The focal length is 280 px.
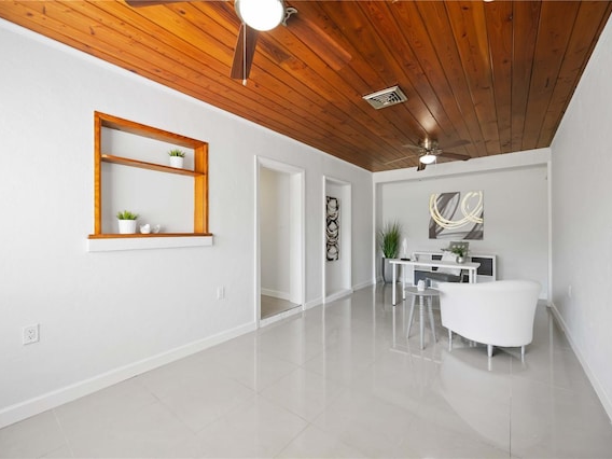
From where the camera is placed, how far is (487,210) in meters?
5.29

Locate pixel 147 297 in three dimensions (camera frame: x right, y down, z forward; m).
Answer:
(-1.38, 0.59, 2.45)

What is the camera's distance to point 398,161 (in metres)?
5.12

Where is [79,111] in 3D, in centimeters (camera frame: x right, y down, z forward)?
(-167, -87, 207)

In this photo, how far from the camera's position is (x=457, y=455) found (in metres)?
1.52

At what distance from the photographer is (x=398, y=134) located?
373cm

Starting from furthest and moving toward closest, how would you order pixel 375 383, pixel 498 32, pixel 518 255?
pixel 518 255, pixel 375 383, pixel 498 32

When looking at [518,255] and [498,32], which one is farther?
[518,255]

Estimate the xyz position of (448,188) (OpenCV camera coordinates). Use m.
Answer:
(2.87, -0.84, 5.66)

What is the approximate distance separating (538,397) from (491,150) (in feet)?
12.4

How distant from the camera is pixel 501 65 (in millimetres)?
2137

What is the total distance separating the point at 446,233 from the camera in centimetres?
566

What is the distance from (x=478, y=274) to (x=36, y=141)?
6.22 metres

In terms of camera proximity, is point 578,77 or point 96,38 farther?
point 578,77

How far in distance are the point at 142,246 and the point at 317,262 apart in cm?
270

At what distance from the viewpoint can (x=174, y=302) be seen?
8.64ft

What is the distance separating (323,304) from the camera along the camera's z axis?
457 cm

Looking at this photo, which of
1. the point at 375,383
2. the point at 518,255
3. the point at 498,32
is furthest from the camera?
the point at 518,255

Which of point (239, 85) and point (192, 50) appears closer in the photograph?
point (192, 50)

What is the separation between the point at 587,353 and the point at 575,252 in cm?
94

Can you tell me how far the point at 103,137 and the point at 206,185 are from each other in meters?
0.90

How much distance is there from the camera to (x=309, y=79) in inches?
93.1

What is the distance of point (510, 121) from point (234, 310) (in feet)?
12.7
